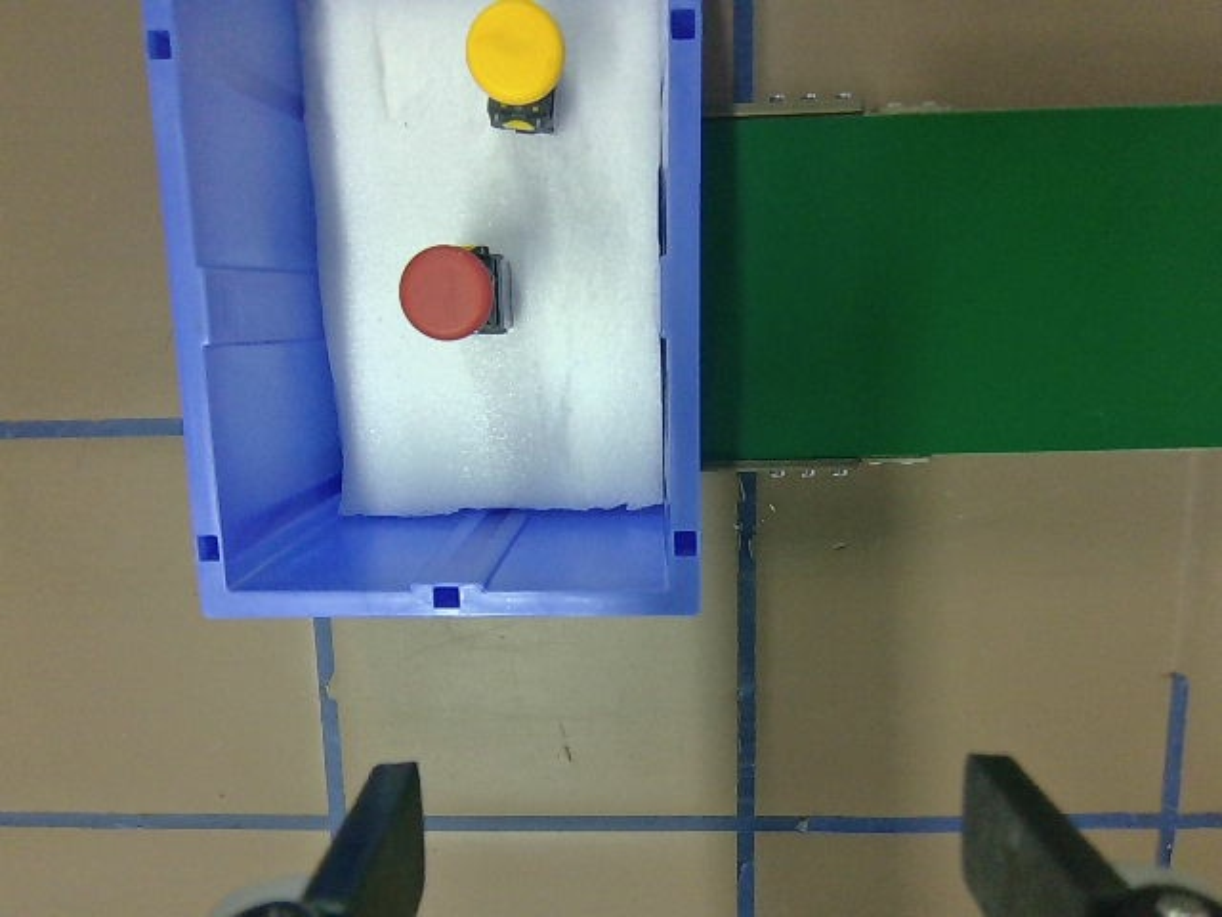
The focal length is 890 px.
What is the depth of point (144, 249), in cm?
46.8
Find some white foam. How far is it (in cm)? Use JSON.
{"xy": [537, 415], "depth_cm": 44.4}
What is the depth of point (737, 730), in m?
0.502
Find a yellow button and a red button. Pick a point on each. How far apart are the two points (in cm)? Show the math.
Yellow button: at (516, 42), depth ≈ 34.3 cm
Red button: at (447, 281), depth ≈ 35.7 cm
Gap across the image ≈ 9.4 cm
Depth gap = 35.7 − 34.3 = 1.4 cm
Distance = √(gap across the image² + depth gap²) = √(9.4² + 1.4²) = 9.5 cm
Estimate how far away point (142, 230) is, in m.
0.466
